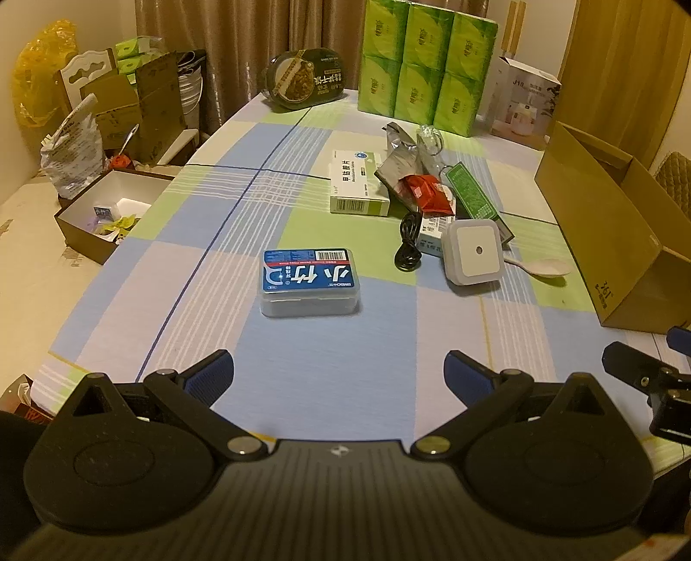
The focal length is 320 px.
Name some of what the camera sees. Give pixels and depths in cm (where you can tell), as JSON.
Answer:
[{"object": "clear plastic box", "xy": [309, 281]}, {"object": "checked table", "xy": [302, 388], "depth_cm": 23.3}]

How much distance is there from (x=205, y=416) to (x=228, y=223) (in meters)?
0.317

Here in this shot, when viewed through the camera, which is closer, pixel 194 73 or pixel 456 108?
pixel 456 108

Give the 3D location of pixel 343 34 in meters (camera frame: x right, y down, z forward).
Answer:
(0.017, -1.125, 1.192)

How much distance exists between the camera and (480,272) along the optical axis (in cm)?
29.8

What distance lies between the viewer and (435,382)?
0.796 feet

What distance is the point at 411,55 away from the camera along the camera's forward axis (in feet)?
1.649

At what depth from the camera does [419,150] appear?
40.5 cm

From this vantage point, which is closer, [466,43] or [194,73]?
[466,43]

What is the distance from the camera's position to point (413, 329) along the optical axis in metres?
0.277

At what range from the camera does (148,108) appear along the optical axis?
893 millimetres

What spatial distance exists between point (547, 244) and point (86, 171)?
121.8 cm

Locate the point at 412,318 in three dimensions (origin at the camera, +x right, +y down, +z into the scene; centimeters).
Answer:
(6.6, 3.8, 28.5)

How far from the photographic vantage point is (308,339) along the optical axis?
263 millimetres

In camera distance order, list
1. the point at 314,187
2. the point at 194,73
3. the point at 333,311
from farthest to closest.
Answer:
the point at 194,73 > the point at 314,187 > the point at 333,311

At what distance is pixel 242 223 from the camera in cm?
35.6

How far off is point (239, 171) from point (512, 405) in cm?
44.8

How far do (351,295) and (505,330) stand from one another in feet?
0.513
